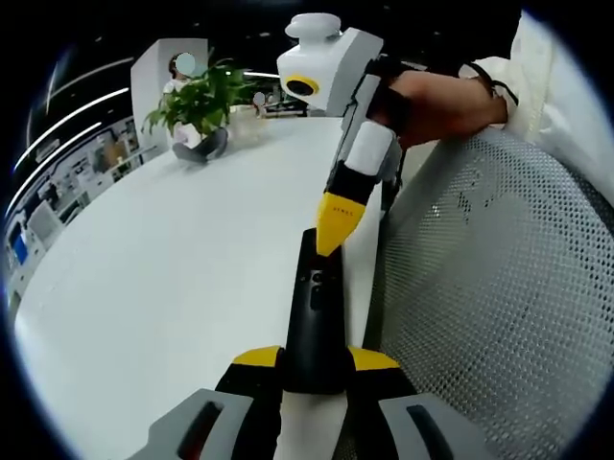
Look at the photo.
Prompt: How far away does the point at <366, 356> sit from the point where this was shot?
Response: About 90 mm

Prompt: Compute the norm of the vector from the point at <169, 316> to the point at <215, 157>.
Response: About 519 mm

Prompt: Estimate the distance from the camera to the point at <400, 353>.
Response: About 126 mm

Prompt: For the log: distance between the point at <241, 185> and the point at <366, 356>?
Response: About 332 mm

Prompt: what depth is the point at <215, 157> at
Response: About 505 mm

Prompt: Between the point at <400, 353> and the point at <248, 137>, what's the distance?
Response: About 657 mm

